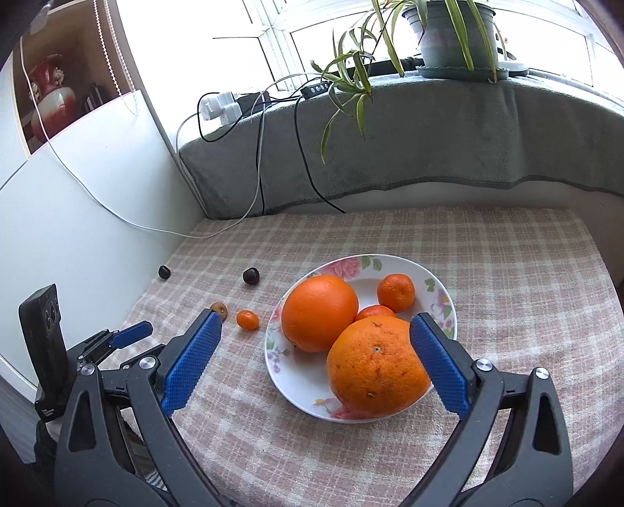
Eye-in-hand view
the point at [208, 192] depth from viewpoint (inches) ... 20.6
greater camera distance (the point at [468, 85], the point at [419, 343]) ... point at [468, 85]
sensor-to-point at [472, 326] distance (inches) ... 7.4
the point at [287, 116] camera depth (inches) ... 13.3
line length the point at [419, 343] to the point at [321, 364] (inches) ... 5.4
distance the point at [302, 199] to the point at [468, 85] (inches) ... 13.4
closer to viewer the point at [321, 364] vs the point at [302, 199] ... point at [321, 364]
